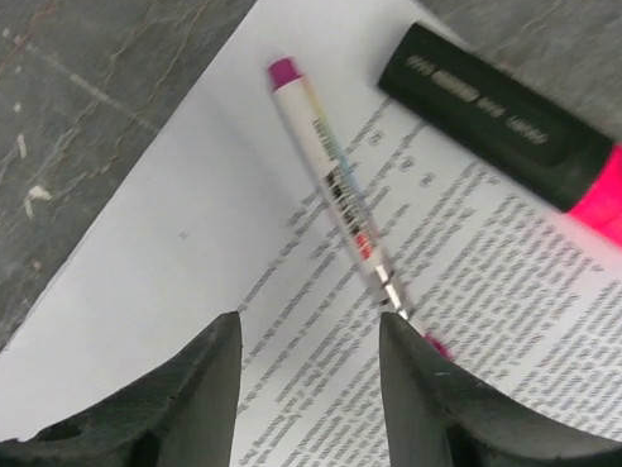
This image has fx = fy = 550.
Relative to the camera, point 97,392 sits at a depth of 192 mm.
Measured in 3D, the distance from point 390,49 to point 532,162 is 58 mm.
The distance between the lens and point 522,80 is 183 mm.
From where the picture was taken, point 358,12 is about 179 mm away.
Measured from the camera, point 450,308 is 188 mm away.
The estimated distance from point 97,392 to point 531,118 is 172 mm.
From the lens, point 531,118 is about 167 mm away.
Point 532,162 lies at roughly 169 mm from the camera.
